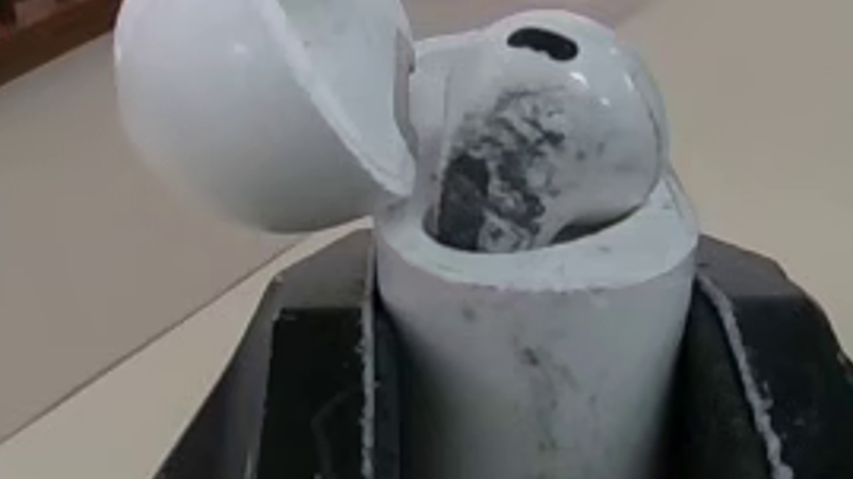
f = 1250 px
How wide is the earbud at 556,115, for grasping purposes in mm? Tell me briefly.

The earbud at 556,115 measures 15 millimeters across.

Along the viewing direction, how far away is the earbud at 556,115 in mm? Tell me briefly.

The earbud at 556,115 lies at roughly 77 millimeters from the camera.

What's the distance between the lid at 261,26 and the earbud at 556,115 in mm? Tell me briefly.

The distance of the lid at 261,26 from the earbud at 556,115 is about 21 millimeters.

